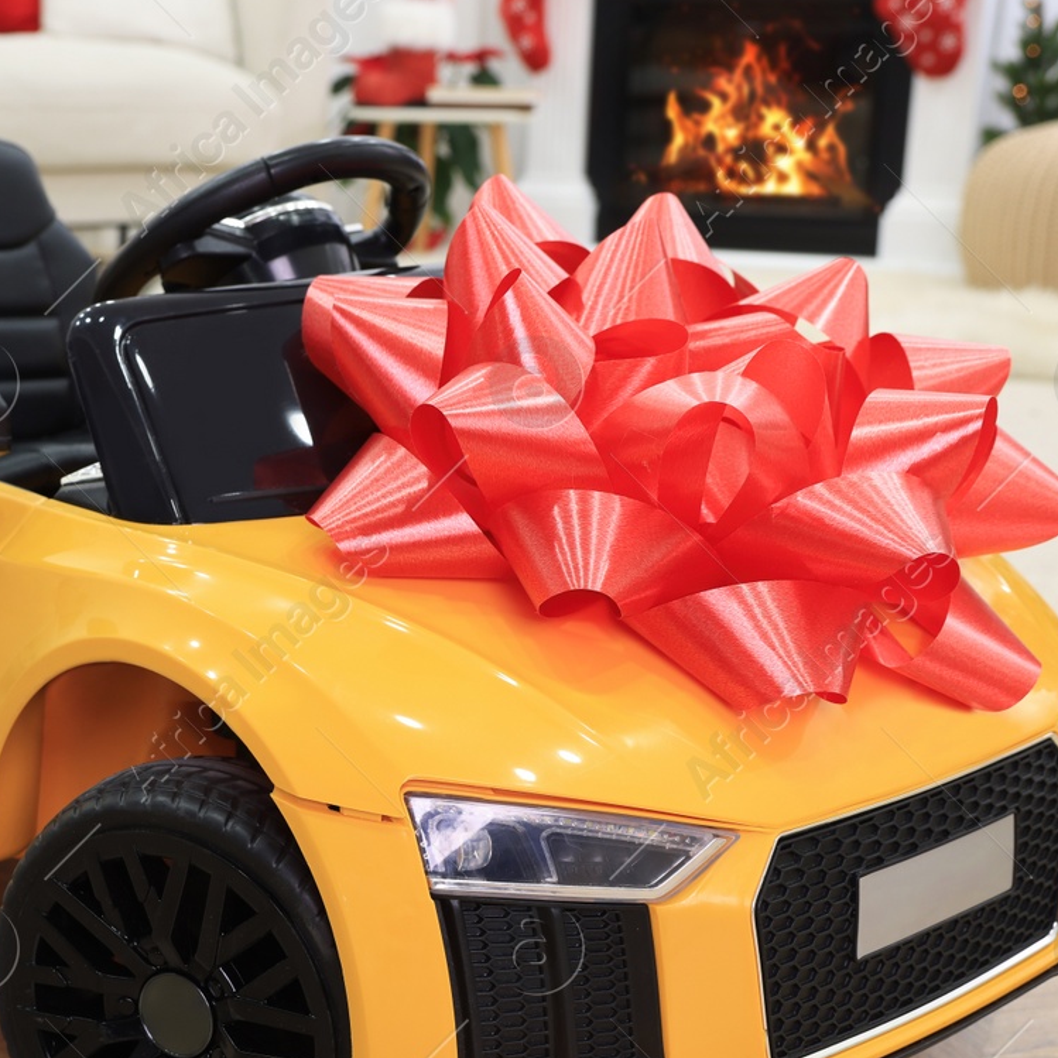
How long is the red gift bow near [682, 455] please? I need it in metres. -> 0.360 metres
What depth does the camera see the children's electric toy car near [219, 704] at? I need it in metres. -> 1.177 metres
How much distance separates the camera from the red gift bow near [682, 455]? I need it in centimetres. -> 115.2 centimetres
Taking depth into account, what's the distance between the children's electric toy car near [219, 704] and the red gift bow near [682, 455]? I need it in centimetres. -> 23.9 centimetres
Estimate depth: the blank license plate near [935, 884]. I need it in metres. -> 1.210 metres
